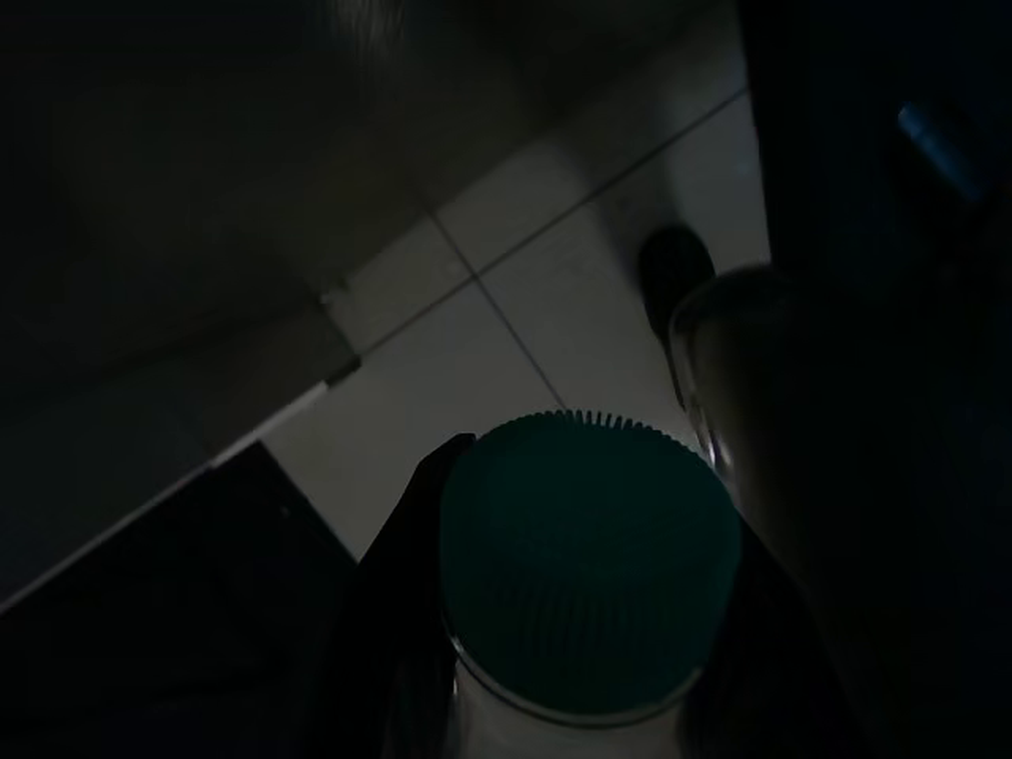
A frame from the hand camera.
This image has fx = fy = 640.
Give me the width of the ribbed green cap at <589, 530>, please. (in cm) Roughly 3.1 cm.
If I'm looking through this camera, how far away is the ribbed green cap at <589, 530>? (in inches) 2.7 in.
